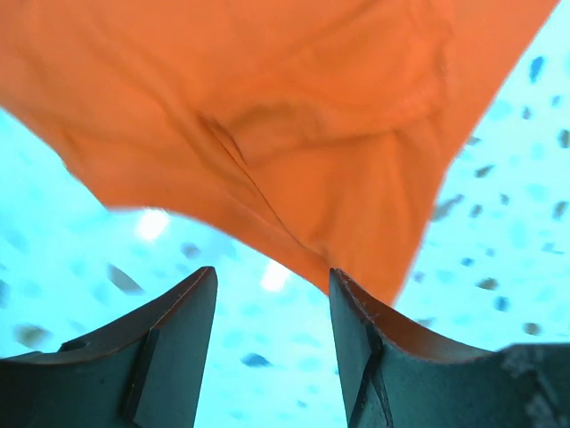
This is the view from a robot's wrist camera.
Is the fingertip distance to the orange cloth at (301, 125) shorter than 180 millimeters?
Yes

